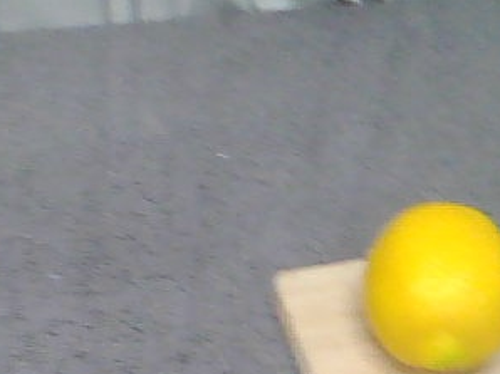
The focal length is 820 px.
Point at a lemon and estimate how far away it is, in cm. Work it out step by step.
Position in the image: (443, 287)
Endpoints: (443, 202), (443, 369)
Size in the image = 369 - 202 = 167 px
Actual size ~ 7.5 cm
Depth = focal length * actual size / size in the image = 820 * 7.5 / 167 = 36.8 cm
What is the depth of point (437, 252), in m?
0.346
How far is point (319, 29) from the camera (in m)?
0.647
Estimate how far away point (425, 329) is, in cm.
34.3
